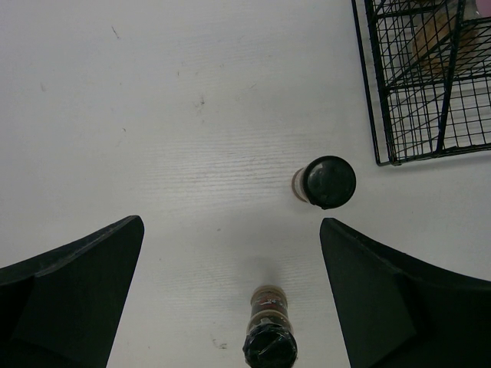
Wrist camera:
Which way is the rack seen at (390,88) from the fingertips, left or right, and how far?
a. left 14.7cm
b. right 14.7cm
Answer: b. right 14.7cm
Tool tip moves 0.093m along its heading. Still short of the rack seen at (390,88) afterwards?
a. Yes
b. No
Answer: a. Yes
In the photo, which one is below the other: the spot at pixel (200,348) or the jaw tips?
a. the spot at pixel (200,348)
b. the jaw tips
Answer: a. the spot at pixel (200,348)
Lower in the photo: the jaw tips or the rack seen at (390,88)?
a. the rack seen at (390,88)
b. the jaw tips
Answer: b. the jaw tips
